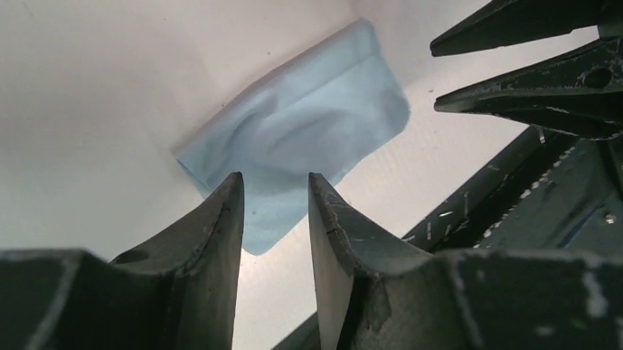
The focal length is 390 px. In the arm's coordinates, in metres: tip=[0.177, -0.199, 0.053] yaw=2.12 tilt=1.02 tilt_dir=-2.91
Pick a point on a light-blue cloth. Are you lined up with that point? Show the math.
Light-blue cloth: pixel (321, 112)
Spot straight below the gripper: (232, 177)
Offset right in the picture ≈ 0.051 m
Offset up in the picture ≈ 0.034 m
Picture right, in the arm's axes = (cos(yaw), sin(yaw)) = (cos(2.12), sin(2.12)) = (-0.522, 0.853)
Picture up, in the arm's axes = (-sin(yaw), cos(yaw)) = (-0.853, -0.522)
Move = offset right · picture right + offset up · picture up = 0.051 · (-0.522, 0.853) + 0.034 · (-0.853, -0.522) = (-0.056, 0.026) m
Goal = tip + move = (0.177, -0.199) + (-0.056, 0.026) = (0.121, -0.173) m
Length of the move = √((-0.056)² + 0.026²) = 0.062 m
Lined up (within 0.02 m)? 0.062 ≥ 0.02, so no
